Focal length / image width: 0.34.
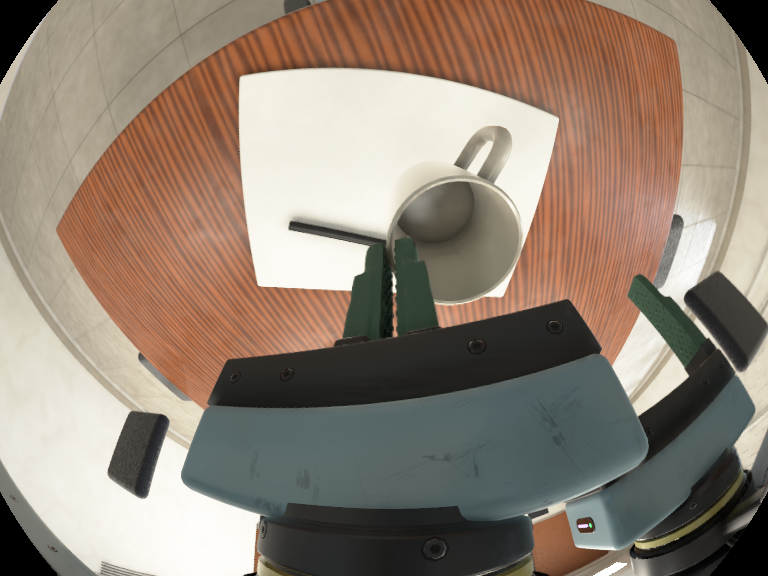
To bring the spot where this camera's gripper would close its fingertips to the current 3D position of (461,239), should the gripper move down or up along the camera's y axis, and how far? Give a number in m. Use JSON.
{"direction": "up", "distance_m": 0.022}

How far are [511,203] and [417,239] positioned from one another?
109mm

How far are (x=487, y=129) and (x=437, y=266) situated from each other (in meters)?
0.105

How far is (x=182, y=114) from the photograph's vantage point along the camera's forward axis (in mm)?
257

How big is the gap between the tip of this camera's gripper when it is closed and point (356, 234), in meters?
0.250

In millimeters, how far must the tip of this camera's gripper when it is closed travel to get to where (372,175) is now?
240

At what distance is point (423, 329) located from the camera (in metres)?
0.083

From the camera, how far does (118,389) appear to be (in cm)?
216.6

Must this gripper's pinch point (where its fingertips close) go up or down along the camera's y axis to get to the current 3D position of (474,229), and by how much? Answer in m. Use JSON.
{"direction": "up", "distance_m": 0.029}

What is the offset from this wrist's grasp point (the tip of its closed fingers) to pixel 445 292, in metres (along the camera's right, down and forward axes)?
(0.035, 0.022, 0.016)

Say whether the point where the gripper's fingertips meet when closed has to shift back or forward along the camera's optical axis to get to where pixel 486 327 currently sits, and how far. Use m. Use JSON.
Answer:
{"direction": "back", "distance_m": 0.090}

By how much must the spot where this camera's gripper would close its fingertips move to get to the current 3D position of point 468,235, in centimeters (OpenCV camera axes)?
(6.5, -2.5, 5.6)

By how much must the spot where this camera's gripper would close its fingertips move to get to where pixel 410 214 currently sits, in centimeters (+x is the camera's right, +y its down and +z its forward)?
(1.7, -4.2, 6.1)

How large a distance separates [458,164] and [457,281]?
86mm

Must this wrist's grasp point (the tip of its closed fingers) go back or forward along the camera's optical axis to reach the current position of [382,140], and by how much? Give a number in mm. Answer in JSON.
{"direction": "forward", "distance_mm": 164}

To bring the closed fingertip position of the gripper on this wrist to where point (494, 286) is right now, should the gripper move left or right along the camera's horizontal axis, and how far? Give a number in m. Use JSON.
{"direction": "right", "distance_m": 0.063}

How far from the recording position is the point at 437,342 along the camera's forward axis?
0.062 m

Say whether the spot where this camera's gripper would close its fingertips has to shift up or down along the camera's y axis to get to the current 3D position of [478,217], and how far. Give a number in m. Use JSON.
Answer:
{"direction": "up", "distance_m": 0.038}

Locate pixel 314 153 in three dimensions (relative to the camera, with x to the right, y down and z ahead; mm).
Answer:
(-96, -185, 320)

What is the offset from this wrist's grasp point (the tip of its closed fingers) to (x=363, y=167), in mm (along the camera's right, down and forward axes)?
(-34, -149, 186)
